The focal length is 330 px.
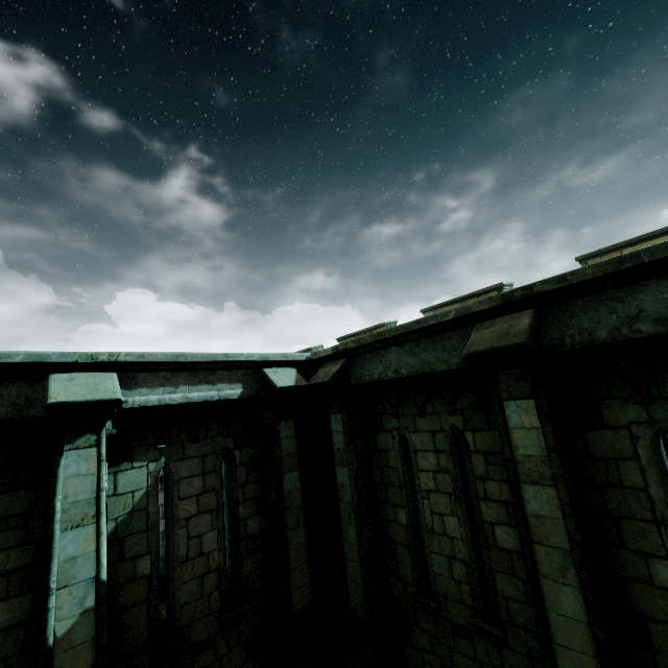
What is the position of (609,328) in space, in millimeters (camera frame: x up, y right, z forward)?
(59, 2819, 3424)

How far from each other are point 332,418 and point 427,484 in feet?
6.55

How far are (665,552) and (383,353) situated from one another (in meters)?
3.86

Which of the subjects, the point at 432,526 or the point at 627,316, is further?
the point at 432,526

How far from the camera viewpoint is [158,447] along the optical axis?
5164 mm

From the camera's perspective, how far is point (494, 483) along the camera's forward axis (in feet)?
14.6

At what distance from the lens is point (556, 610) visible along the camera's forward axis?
3.46 meters

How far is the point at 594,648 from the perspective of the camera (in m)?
3.22

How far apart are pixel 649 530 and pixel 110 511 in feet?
21.1

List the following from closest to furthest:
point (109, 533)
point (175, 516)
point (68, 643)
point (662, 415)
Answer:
point (662, 415)
point (68, 643)
point (109, 533)
point (175, 516)

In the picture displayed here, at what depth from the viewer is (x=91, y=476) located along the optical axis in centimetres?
429

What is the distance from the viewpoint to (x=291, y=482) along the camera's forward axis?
19.9 feet

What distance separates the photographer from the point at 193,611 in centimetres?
505

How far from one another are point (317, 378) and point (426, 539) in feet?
10.2

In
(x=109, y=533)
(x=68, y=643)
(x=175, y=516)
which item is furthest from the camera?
(x=175, y=516)

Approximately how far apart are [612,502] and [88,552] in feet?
19.9

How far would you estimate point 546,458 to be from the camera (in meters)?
3.60

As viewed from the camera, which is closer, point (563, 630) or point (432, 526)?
point (563, 630)

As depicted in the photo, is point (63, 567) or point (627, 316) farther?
point (63, 567)

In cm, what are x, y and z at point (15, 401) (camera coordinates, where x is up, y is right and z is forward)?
(-84, -399, 418)

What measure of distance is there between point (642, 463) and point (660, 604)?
51.7 inches

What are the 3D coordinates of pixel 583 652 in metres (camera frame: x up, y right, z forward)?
(-3.13, 2.46, 3.28)

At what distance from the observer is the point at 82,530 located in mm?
4121
